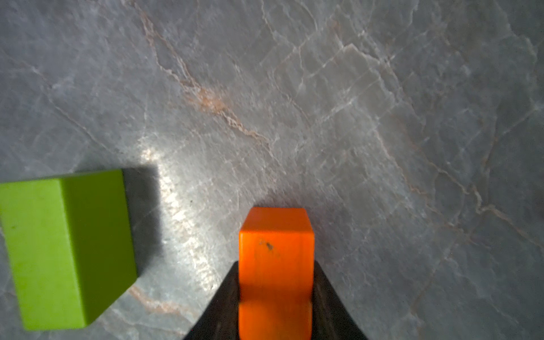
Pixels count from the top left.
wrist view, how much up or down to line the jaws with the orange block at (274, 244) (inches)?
up 1 inch
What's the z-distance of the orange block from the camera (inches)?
3 inches
